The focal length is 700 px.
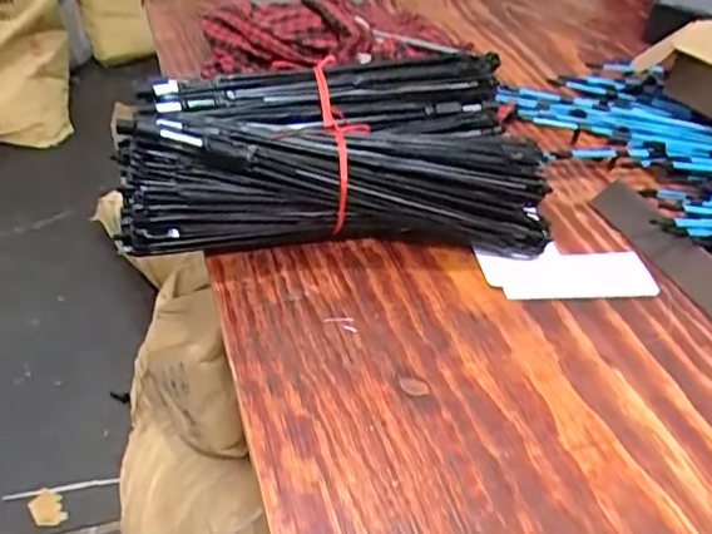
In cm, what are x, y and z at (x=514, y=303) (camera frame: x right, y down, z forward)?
(12.9, 3.0, 57.3)

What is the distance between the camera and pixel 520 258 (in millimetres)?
613

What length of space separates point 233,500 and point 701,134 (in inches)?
26.97

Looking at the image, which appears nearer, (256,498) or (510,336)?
(510,336)

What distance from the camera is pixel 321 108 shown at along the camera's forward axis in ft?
2.121

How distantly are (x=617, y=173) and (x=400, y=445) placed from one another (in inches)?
16.80

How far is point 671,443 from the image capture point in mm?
472

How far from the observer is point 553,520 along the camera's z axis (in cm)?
42.3

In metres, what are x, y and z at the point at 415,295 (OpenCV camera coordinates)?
(0.048, 0.023, 0.564)

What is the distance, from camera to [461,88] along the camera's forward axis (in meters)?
0.671

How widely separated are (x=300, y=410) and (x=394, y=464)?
72 millimetres

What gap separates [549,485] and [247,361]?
0.715 ft

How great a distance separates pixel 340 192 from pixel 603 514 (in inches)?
11.59

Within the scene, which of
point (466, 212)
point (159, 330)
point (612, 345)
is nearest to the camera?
point (612, 345)

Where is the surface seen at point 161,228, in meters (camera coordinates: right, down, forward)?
(-0.148, -0.029, 0.533)

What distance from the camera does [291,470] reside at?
434 mm

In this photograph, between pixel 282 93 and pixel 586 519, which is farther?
pixel 282 93

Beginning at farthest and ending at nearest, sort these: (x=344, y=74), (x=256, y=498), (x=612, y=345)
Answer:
(x=256, y=498) > (x=344, y=74) > (x=612, y=345)

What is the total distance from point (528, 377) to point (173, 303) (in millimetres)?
759

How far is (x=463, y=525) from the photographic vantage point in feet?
1.369

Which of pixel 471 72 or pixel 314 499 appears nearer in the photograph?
pixel 314 499

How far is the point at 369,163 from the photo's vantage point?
1.816 ft

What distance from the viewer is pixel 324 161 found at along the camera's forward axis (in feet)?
1.804
